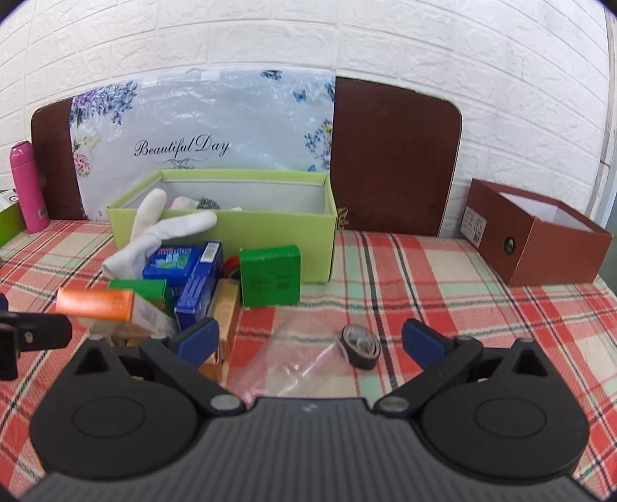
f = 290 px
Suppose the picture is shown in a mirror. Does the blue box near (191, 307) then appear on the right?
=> yes
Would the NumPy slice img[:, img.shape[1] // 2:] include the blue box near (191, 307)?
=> no
